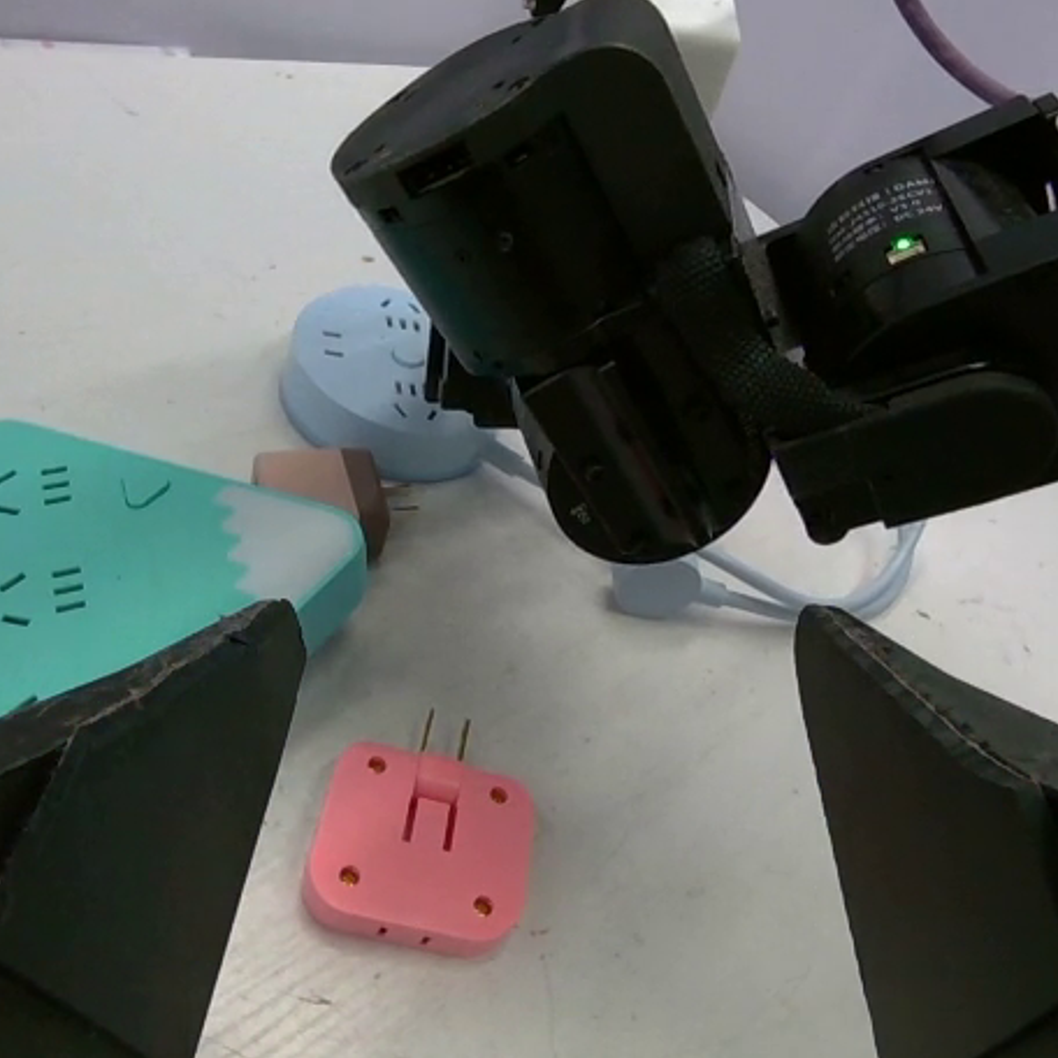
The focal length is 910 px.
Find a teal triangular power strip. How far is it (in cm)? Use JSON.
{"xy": [100, 551], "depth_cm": 27.3}
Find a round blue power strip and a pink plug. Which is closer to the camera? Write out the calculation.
Round blue power strip: at (358, 351), depth ≈ 39.3 cm
Pink plug: at (421, 852), depth ≈ 26.9 cm
Comparison: 26.9 < 39.3
Closer to the camera: pink plug
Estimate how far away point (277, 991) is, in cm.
24.5
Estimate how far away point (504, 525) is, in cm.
39.6
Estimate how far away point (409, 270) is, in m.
0.190
